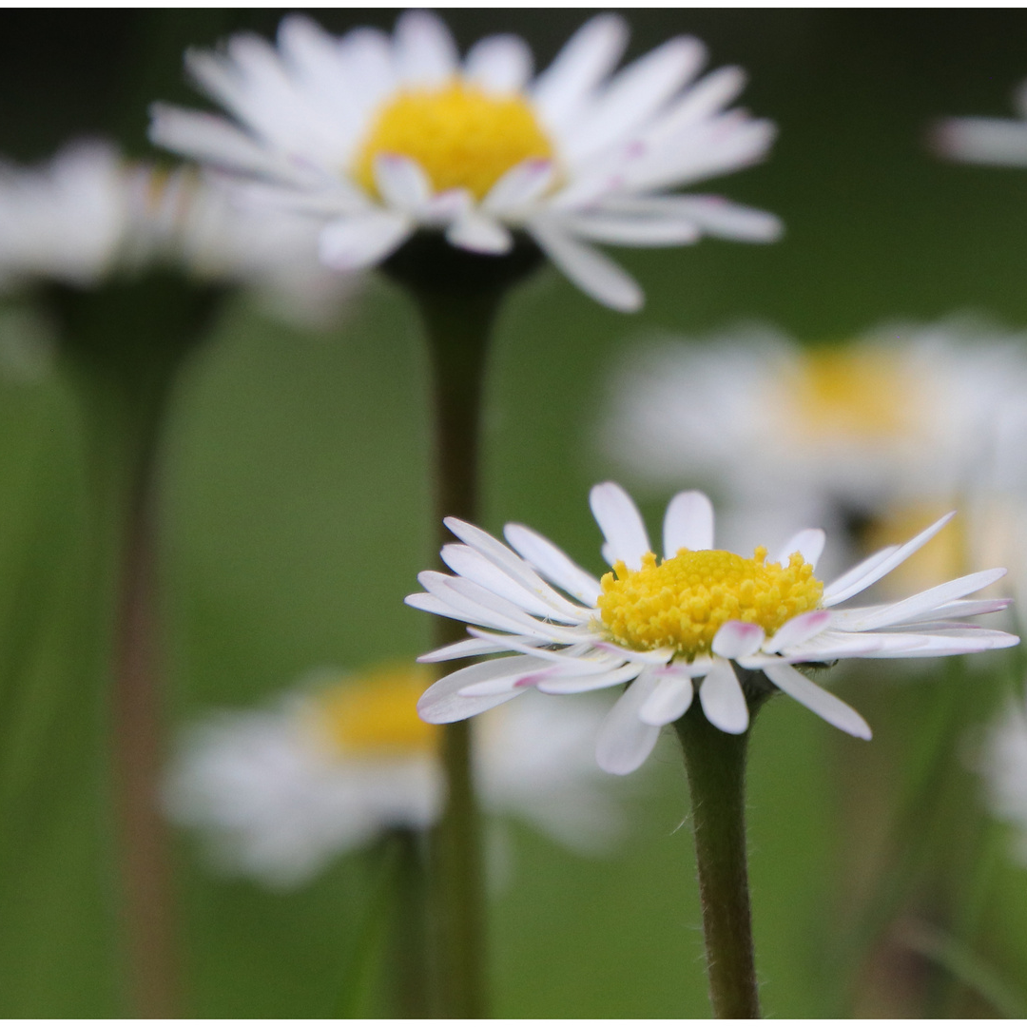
Operator: Length of the white daisy seen at column 476, row 140? Report lengths in inches. Number only.
Robot: 1.0
Operator: What is the true length of the sharp focus daisy seen at column 676, row 623, not its size in pixels? Report lengths in inches. Number only.
Robot: 0.8
Operator: Hey, which is nearer the camera, the white daisy seen at column 476, row 140 or the yellow pollen disc seen at column 703, row 598?
Robot: yellow pollen disc
